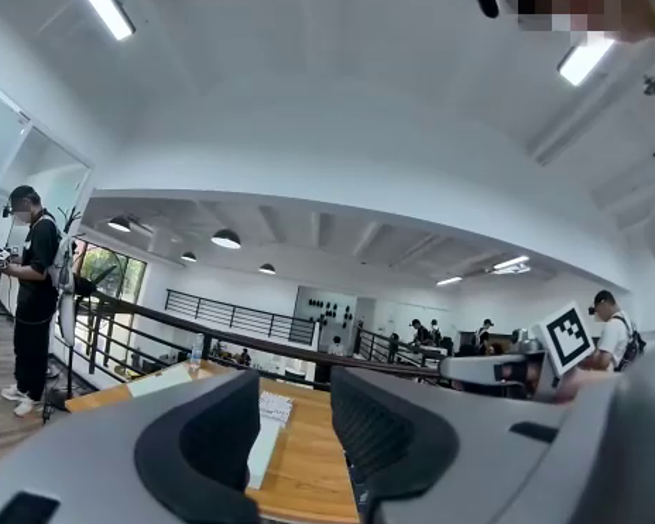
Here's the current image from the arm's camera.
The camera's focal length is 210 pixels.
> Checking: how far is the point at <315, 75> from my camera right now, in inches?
Around 79.5 inches.
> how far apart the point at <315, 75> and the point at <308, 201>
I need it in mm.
Around 1701 millimetres.
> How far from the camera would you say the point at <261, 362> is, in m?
Around 6.063 metres.
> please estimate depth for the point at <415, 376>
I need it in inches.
Around 57.5 inches.
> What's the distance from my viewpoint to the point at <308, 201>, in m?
Around 1.689 metres.
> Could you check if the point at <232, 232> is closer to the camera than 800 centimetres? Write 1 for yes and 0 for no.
1
